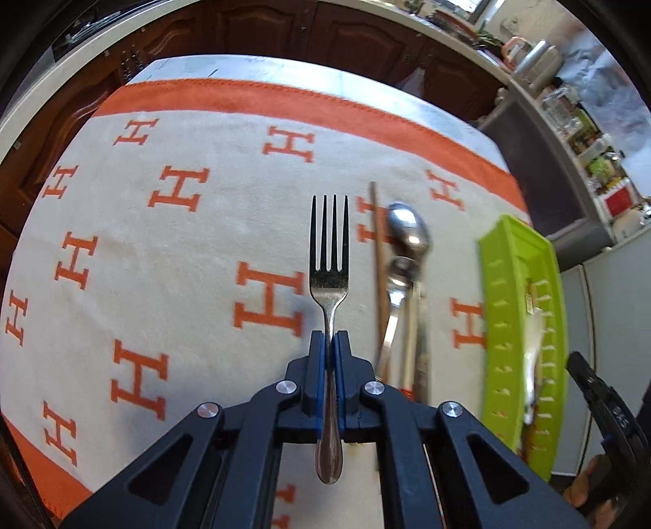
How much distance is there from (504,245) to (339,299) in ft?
0.589

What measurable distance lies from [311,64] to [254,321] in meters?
0.388

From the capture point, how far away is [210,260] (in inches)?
6.29

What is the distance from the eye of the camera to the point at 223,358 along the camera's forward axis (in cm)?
14.3

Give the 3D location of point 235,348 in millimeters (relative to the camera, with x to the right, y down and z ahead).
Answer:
(-56, 45, 147)

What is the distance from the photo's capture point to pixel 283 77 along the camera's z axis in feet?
0.851

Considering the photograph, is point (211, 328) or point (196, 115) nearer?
point (211, 328)

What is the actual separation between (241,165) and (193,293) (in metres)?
0.114

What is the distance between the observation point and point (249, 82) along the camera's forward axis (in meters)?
0.235

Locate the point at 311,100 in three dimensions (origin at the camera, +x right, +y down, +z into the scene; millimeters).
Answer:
(-15, -209, 245)

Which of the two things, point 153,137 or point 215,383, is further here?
point 153,137

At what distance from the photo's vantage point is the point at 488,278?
21.3cm

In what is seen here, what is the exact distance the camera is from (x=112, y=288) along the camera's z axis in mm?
133

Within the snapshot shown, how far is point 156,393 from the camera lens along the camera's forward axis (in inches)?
4.81

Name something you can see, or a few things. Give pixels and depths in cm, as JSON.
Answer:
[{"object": "fork", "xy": [329, 281], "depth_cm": 13.5}]

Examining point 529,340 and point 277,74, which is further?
point 277,74

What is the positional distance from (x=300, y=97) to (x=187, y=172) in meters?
0.168

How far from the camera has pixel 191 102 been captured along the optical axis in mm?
204
